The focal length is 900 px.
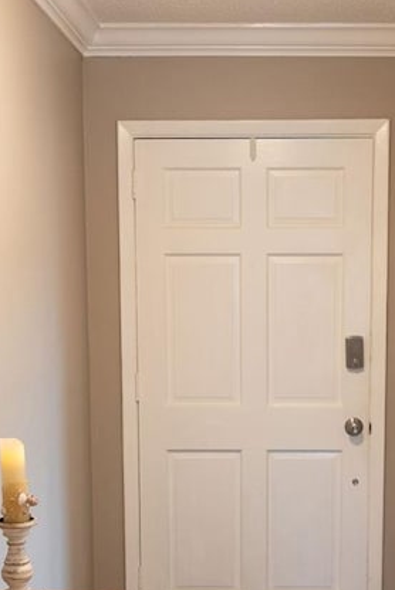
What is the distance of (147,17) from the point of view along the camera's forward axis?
3.30m

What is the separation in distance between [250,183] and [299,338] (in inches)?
24.7

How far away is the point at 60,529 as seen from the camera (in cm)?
304

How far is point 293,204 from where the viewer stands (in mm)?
3548

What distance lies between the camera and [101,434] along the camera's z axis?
3585 millimetres

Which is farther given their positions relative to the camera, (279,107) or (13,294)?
(279,107)

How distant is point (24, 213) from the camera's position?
2.73 meters

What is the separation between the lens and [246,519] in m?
3.59

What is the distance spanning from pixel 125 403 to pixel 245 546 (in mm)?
759

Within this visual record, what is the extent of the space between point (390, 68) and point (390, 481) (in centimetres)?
159

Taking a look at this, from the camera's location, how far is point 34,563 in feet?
8.84

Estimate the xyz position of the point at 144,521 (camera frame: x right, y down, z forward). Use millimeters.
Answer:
(-216, 914, 3594)

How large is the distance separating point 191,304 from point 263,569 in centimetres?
112

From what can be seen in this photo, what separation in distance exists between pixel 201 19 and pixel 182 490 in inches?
70.0

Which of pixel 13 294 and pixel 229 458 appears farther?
pixel 229 458

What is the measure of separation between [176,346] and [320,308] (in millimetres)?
587

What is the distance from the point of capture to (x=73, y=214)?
3.39 m

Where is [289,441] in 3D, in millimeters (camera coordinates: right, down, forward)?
(367, 589, 3565)

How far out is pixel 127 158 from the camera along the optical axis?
356cm

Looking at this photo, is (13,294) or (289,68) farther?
(289,68)

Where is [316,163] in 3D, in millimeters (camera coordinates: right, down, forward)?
(460, -501, 3529)
